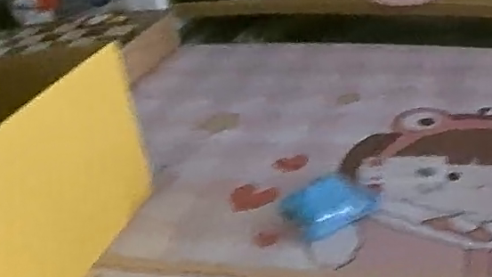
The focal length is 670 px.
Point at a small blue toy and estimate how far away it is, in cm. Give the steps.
Pixel: (329, 205)
Edge pixels: (292, 224), (361, 186)
Size in the image = sqrt((361 - 292)**2 + (224 - 186)**2) = 79 px
Physical size ~ 4.9 cm
Depth = focal length * physical size / size in the image = 670 * 4.9 / 79 = 41.6 cm
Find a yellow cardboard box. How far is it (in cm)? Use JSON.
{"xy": [18, 157], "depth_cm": 33.2}
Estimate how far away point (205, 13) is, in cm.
73.0
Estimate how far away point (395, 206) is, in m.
0.43
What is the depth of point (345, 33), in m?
0.72
